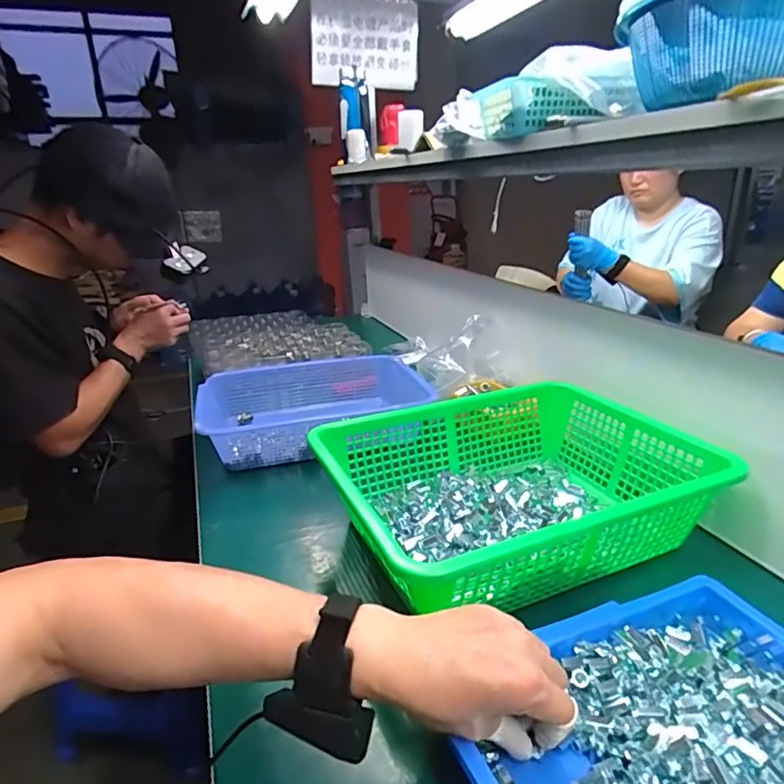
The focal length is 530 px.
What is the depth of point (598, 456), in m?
0.55
